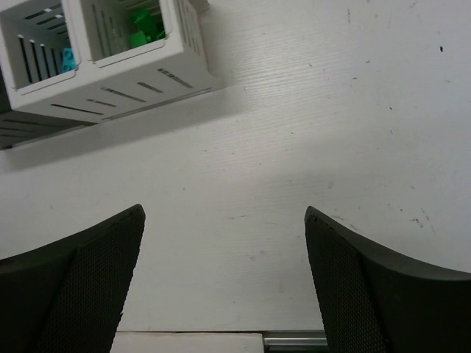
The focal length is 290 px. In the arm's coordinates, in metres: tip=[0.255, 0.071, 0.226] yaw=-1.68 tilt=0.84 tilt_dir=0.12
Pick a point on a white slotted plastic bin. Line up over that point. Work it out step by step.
White slotted plastic bin: at (118, 80)
Going straight down, the gripper lands at: (274, 182)
Error right in the picture ≈ -0.132 m
Error up in the picture ≈ 0.100 m
Picture right, in the arm's axes = (cos(yaw), sin(yaw)) = (cos(-1.68), sin(-1.68)) = (-0.109, -0.994)
Picture up, in the arm's axes = (-sin(yaw), cos(yaw)) = (0.994, -0.109)
Move = error right · picture right + error up · picture up = -0.132 · (-0.109, -0.994) + 0.100 · (0.994, -0.109) = (0.114, 0.120) m
Target = tip + move = (0.255, 0.071) + (0.114, 0.120) = (0.369, 0.191) m
Length of the move = √(0.114² + 0.120²) = 0.166 m
Already lined up (within 0.02 m)? 0.166 ≥ 0.02, so no
